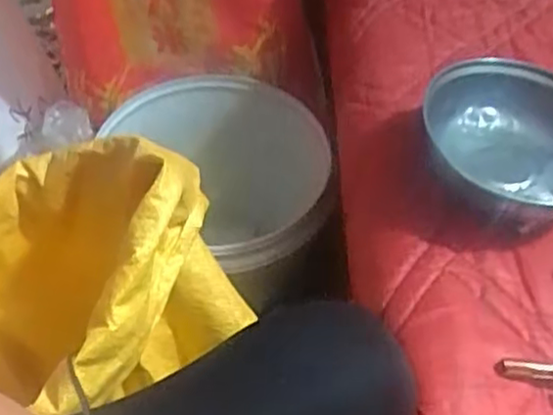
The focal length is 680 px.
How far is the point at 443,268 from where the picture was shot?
1.442 ft

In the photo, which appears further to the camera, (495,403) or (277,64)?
(277,64)

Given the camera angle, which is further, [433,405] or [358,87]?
[358,87]

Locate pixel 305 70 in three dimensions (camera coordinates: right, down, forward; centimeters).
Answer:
(4.4, -20.6, 102.0)

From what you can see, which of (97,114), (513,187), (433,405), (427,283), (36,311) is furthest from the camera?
(97,114)

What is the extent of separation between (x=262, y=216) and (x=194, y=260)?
19.13 inches

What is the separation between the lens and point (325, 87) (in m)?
1.06

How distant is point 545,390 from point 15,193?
44.6cm

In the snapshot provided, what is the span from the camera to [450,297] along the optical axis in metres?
0.42

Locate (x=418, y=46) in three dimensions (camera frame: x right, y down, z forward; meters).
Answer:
(0.121, -0.138, 0.575)

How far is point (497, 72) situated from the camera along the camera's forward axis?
0.50 metres

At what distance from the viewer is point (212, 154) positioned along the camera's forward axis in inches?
36.65

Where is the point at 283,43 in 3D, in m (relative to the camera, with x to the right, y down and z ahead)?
(0.009, -0.223, 0.917)

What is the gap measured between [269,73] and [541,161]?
547 mm

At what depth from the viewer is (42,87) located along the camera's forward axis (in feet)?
3.31

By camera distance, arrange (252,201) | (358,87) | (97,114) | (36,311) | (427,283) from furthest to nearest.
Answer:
(252,201) → (97,114) → (36,311) → (358,87) → (427,283)

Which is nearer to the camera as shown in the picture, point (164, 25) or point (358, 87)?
point (358, 87)

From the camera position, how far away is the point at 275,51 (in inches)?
35.95

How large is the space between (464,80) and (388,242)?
0.14 meters

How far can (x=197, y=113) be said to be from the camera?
0.87 meters

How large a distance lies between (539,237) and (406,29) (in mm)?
255

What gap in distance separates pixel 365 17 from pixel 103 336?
0.39 meters

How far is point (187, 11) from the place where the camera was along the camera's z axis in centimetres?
84.0
